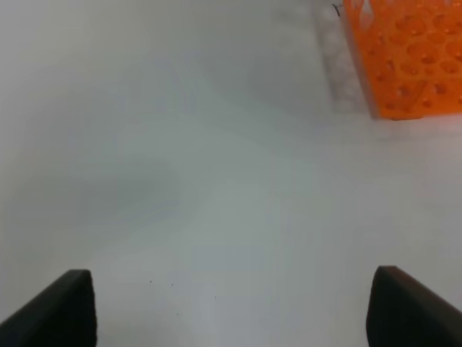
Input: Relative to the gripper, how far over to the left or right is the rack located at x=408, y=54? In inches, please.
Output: Something like 6.5 in to the right.
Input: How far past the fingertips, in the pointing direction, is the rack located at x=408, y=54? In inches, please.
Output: It's 12.9 in.
